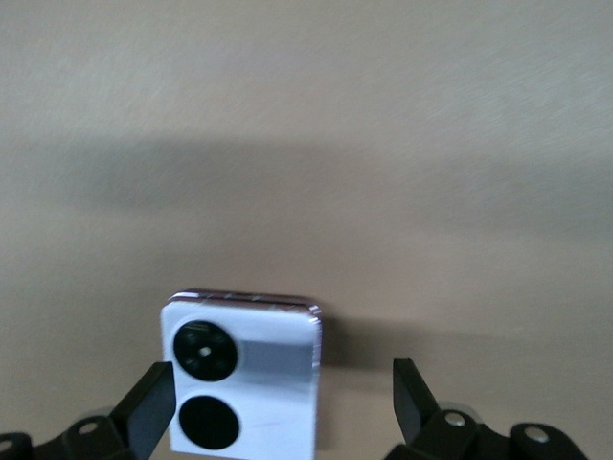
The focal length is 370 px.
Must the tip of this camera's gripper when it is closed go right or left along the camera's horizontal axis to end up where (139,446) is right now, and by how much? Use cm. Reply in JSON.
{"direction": "left", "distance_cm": 4.3}

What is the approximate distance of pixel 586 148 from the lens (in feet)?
0.456

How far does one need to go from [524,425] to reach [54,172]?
20.4 centimetres

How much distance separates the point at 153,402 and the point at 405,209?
11.9cm

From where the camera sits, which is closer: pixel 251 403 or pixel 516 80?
pixel 516 80

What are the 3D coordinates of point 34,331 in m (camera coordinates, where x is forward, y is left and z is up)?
(0.190, 0.142, -0.052)

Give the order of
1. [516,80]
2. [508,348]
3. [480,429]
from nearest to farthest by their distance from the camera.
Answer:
[480,429] < [516,80] < [508,348]

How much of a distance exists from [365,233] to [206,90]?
88mm

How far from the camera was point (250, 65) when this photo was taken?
0.147 meters

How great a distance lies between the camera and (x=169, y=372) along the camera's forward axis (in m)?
0.143

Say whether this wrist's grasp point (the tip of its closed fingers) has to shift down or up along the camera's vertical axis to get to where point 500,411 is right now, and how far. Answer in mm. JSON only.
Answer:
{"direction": "down", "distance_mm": 23}

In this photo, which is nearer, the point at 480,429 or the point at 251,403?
the point at 480,429

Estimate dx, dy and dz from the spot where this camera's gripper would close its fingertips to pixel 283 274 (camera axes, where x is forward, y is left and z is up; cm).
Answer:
(0.2, 0.0, 4.1)

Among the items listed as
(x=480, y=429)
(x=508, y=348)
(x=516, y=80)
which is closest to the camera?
(x=480, y=429)

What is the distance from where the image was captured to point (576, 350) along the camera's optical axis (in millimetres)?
158

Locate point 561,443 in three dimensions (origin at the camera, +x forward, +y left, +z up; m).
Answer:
(0.093, -0.064, -0.053)

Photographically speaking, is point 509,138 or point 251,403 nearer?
point 509,138

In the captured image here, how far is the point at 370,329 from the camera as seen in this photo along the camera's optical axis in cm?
16.7

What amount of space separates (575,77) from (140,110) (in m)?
0.170

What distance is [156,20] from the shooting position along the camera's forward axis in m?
0.147

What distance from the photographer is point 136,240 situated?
0.560 ft

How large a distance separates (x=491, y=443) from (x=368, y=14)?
0.481 feet

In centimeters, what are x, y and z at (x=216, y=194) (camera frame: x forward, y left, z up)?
(16.1, 4.0, 1.6)

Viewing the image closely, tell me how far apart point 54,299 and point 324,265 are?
137 millimetres

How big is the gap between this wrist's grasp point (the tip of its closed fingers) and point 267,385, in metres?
0.011

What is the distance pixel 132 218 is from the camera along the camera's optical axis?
0.553 ft

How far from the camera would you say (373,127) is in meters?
0.147
